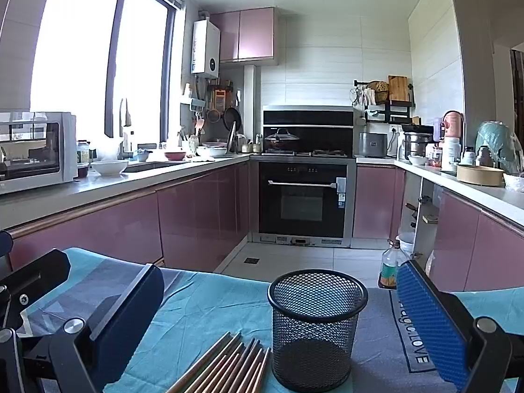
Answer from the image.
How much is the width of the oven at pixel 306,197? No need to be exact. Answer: 0.8 m
